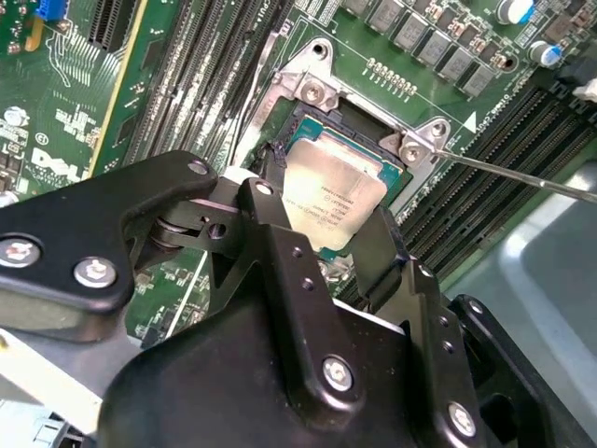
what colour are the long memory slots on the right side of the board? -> Black
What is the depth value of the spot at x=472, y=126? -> 14.6cm
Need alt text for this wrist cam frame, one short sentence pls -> A black robotic gripper holds a CPU at the socket of a green motherboard.
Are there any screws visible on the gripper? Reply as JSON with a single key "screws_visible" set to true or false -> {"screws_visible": true}
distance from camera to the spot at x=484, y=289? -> 17.4cm
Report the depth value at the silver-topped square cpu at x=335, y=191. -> 15.1cm
